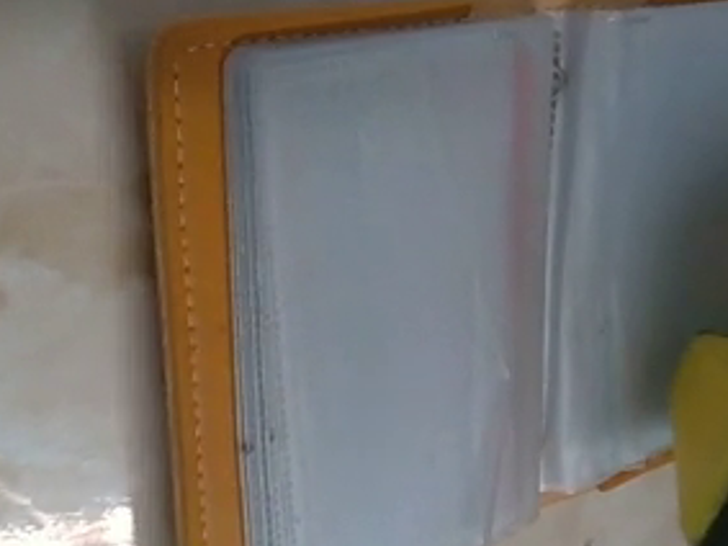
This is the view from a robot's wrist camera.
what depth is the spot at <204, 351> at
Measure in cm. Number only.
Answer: 14.6
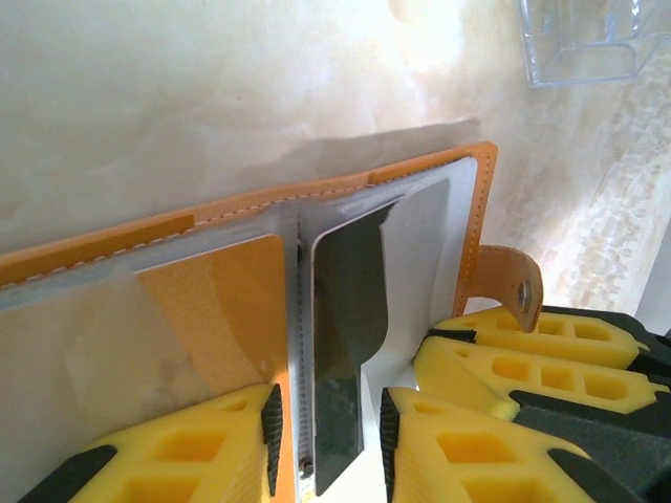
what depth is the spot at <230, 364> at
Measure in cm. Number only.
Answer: 8.2
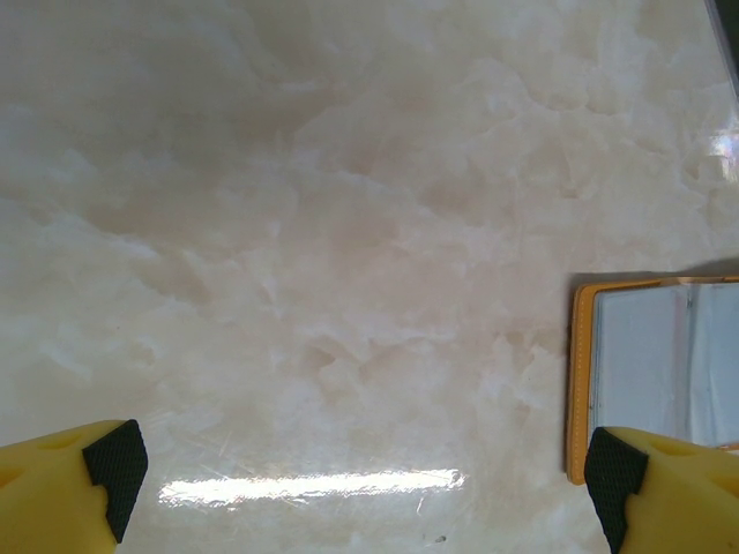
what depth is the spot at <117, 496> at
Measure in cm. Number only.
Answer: 8.5
